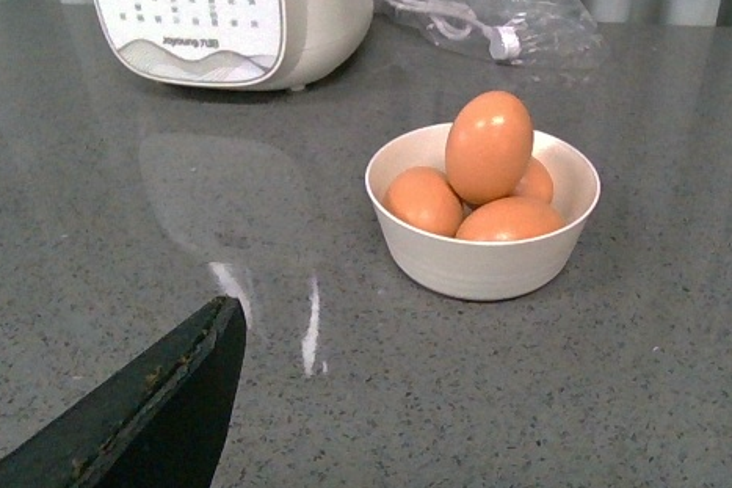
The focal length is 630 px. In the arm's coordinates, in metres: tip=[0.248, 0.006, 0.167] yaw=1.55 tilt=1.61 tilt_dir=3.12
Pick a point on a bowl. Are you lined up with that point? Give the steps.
Bowl: pixel (481, 262)
Going straight down, the gripper lands: below the picture
Gap right in the picture: about 0.011 m
Gap up in the picture: about 0.151 m
Picture right, in the arm's axes = (cos(yaw), sin(yaw)) = (cos(1.55), sin(1.55)) = (0.021, 1.000)
Picture up, in the arm's axes = (-sin(yaw), cos(yaw)) = (-1.000, 0.021)
Move = gap right * picture right + gap up * picture up = 0.011 * (0.021, 1.000) + 0.151 * (-1.000, 0.021) = (-0.151, 0.014) m
New position = tip + move = (0.248, 0.006) + (-0.151, 0.014) = (0.097, 0.020) m
Distance to move = sqrt((-0.151)^2 + 0.014^2) = 0.152 m
Lined up (within 0.02 m)? 0.152 >= 0.02, so no
